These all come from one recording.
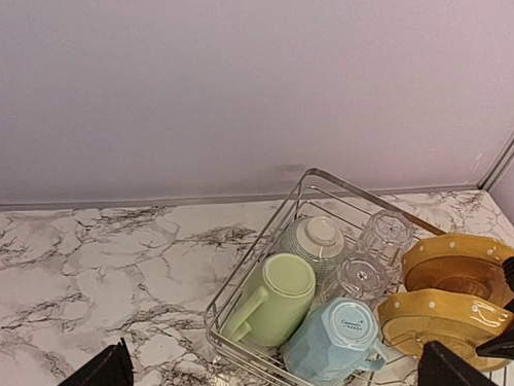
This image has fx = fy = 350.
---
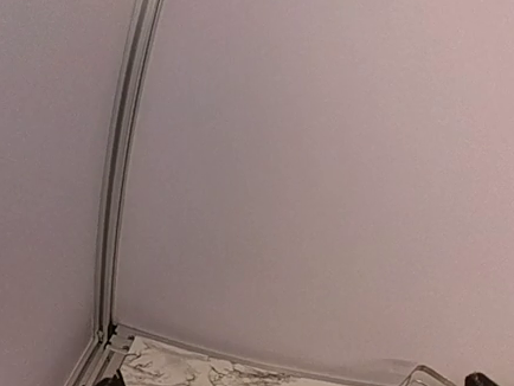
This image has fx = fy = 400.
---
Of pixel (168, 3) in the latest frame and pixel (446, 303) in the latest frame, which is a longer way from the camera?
Pixel (446, 303) in the latest frame.

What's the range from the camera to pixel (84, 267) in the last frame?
Approximately 59.0 cm.

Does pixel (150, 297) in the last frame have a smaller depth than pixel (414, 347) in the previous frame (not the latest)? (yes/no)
No.

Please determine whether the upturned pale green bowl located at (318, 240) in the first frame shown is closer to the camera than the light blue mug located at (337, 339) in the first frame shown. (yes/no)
No.

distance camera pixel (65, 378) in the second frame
Approximately 56.7 cm.

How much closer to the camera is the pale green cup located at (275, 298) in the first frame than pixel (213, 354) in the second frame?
35.4 cm.

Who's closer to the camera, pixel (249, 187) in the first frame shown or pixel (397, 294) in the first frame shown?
Pixel (397, 294) in the first frame shown.

